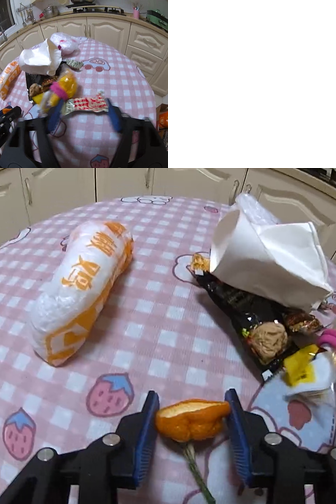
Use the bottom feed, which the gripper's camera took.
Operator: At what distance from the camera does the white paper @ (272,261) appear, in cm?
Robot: Close to 12.5 cm.
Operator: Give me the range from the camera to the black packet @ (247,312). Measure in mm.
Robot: Somewhere near 154 mm.
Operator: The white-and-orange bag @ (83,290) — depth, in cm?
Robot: 12.1 cm, roughly.
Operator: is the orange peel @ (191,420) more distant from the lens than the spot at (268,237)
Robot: No
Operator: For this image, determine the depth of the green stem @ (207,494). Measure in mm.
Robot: About 96 mm.
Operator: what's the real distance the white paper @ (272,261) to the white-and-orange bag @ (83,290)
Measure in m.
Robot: Roughly 0.116 m in a straight line.
